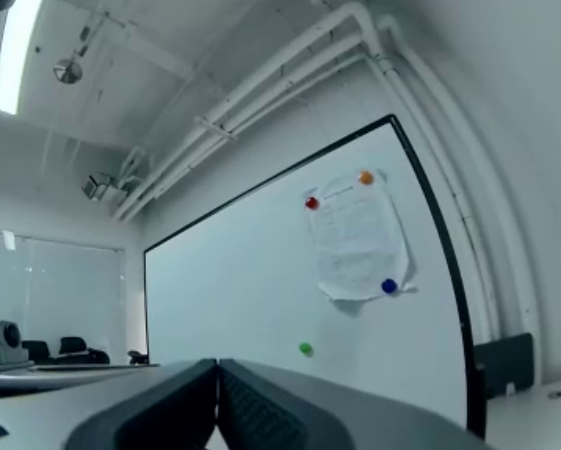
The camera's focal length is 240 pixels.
Which is nearest the camera out of point (199, 29) and point (83, 118)?
Point (199, 29).

Now find how far point (397, 146) is from point (199, 29). Roughly is fine.
7 ft.

I'd like the distance from the camera to point (69, 293). Roughly is fine.
6 ft.

